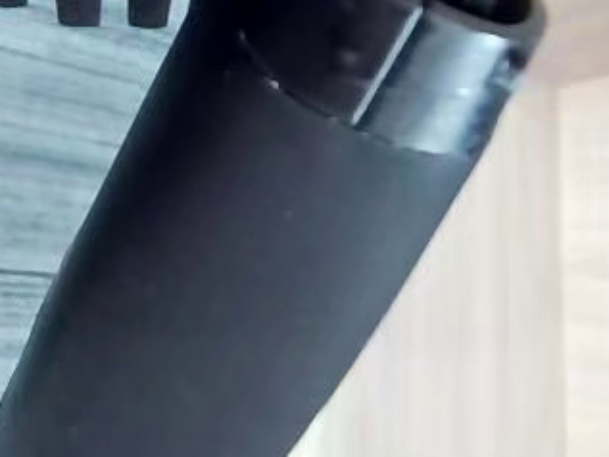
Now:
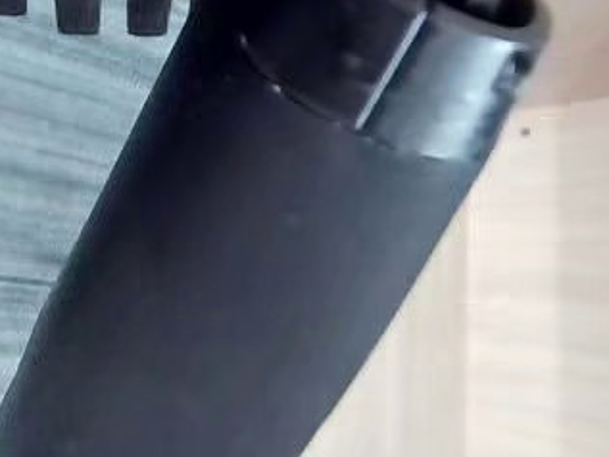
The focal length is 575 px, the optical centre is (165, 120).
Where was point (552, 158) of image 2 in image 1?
out of view
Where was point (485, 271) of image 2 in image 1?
[581, 251]
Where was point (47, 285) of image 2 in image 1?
hidden
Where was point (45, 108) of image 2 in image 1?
[102, 98]
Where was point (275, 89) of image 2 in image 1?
on the gripper
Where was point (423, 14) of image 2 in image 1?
on the gripper
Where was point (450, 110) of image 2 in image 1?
on the gripper
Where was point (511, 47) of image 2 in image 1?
on the gripper
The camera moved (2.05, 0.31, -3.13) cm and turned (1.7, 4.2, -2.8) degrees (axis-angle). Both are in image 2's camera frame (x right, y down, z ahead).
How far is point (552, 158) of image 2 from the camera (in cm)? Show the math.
Match in image 1: out of view, so can't triangulate
Estimated depth ≈ 70.8 cm
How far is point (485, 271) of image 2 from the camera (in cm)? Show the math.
Match in image 1: (581, 251)
Lens distortion: small
Corrected for the turn = (581, 251) rotated by (-1.7, -4.2, 2.8) degrees = (516, 281)
Parallax in x = 516 - 485 = 31 px
Pixels from centre = 516 - 165 = 351 px
Depth = (focal length × move right - pixels from centre × move ahead) / parallax = (575 × 2.05 - 351 × (-3.13)) / 31 = (1178.75 - (-1098.63)) / 31 = 2277.38 / 31 = 73.5 cm
